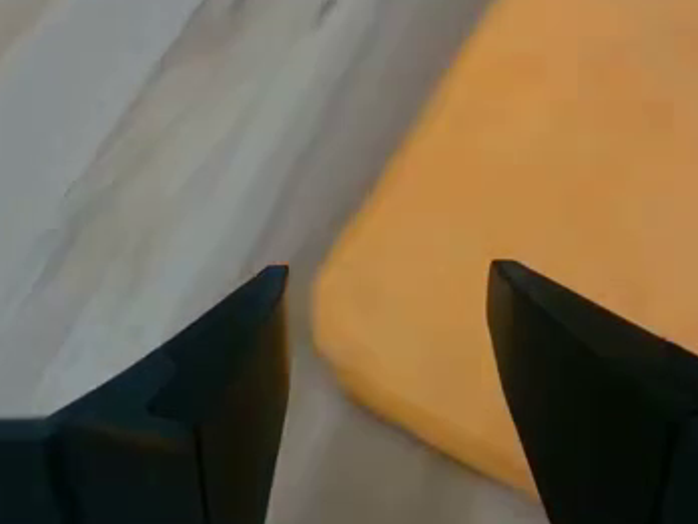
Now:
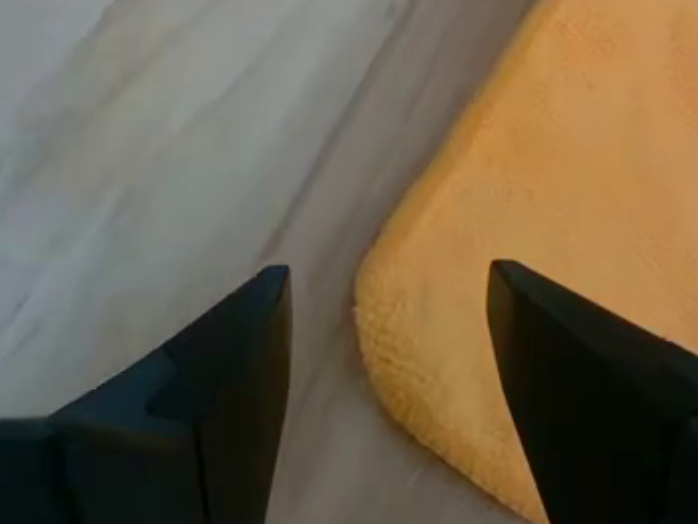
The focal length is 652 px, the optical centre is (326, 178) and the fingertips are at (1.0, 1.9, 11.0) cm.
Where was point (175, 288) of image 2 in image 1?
[173, 317]
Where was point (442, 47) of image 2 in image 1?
[377, 100]
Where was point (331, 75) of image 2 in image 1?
[286, 138]
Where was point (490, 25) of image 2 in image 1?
[418, 76]
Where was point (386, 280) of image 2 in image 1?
[337, 288]
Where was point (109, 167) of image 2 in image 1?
[121, 235]
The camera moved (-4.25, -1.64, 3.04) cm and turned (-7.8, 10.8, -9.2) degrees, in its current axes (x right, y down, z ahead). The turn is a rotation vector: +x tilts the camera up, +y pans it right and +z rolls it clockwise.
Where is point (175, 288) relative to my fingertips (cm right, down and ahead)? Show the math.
Match in image 1: (173, 317)
Lens distortion: small
Without the rotation = (173, 317) rotated by (7.8, -10.8, 9.2) degrees = (25, 195)
Shift in x = 25 - 175 = -150 px
Pixels from centre = 25 - 326 = -301 px
Depth = (focal length * move right - pixels from centre * move ahead) / shift = (652 * (-4.25) - (-301) * 3.04) / (-150) = (-2771 - (-915.04)) / (-150) = -1855.96 / (-150) = 12.4 cm
Right of the camera = (x - centre x) * depth / focal length = (175 - 326) * 12.4 / 652 = -2.9 cm
Down from the camera = (y - centre y) * depth / focal length = (288 - 178) * 12.4 / 652 = 2.1 cm
From the fingertips = (right, down, depth) - fingertips = (-2.9, 2.1, 12.4) - (1.0, 1.9, 11.0) = (-3.9, 0.2, 1.4) cm
Would the fingertips close on that exact spot? maybe
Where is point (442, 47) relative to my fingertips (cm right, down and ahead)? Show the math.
Match in image 1: (377, 100)
Lens distortion: small
Without the rotation = (377, 100) rotated by (7.8, -10.8, 9.2) degrees = (273, 7)
Shift in x = 273 - 442 = -169 px
Pixels from centre = 273 - 326 = -53 px
Depth = (focal length * move right - pixels from centre * move ahead) / shift = (652 * (-4.25) - (-53) * 3.04) / (-169) = (-2771 - (-161.12)) / (-169) = -2609.88 / (-169) = 15.4 cm
Right of the camera = (x - centre x) * depth / focal length = (442 - 326) * 15.4 / 652 = 2.7 cm
Down from the camera = (y - centre y) * depth / focal length = (47 - 178) * 15.4 / 652 = -3.1 cm
From the fingertips = (right, down, depth) - fingertips = (2.7, -3.1, 15.4) - (1.0, 1.9, 11.0) = (1.7, -5.0, 4.4) cm
Would the fingertips close on that exact spot? no
